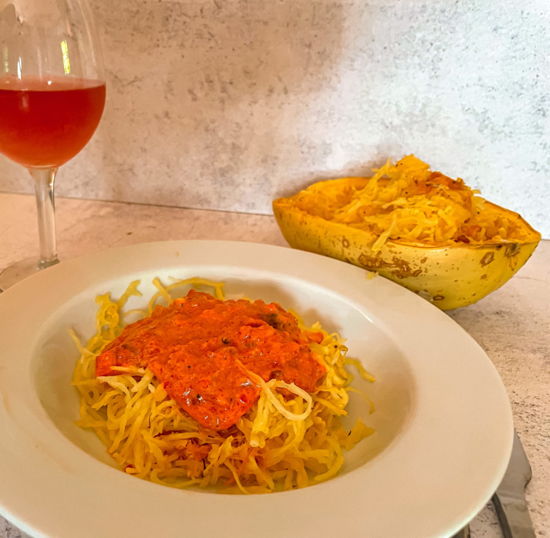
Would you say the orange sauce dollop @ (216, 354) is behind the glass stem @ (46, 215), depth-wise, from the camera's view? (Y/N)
N.
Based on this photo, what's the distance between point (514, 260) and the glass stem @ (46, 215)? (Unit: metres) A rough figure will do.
0.33 m.
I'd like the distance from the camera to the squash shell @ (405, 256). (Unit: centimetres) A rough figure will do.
53 cm.
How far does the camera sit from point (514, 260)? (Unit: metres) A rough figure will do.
0.54 m.
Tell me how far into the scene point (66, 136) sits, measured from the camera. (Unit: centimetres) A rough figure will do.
52 cm.
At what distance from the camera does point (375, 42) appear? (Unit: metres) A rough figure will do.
0.64 m.
